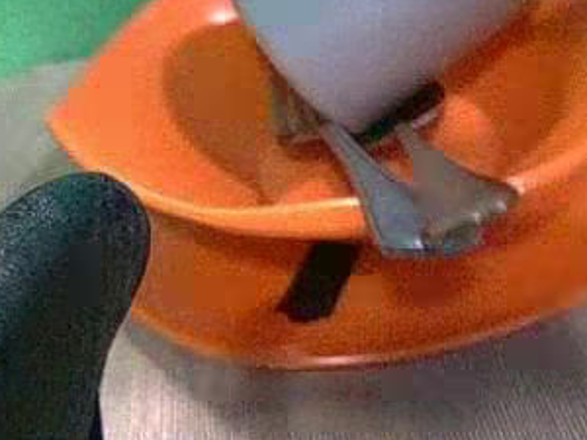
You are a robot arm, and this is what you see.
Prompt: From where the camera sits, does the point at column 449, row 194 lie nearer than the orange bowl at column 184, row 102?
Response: yes

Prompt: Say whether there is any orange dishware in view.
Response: Yes, there is.

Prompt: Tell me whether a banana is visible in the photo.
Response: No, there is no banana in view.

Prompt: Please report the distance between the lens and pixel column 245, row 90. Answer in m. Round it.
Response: 0.29

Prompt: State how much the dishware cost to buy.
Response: Can't tell from the photo.

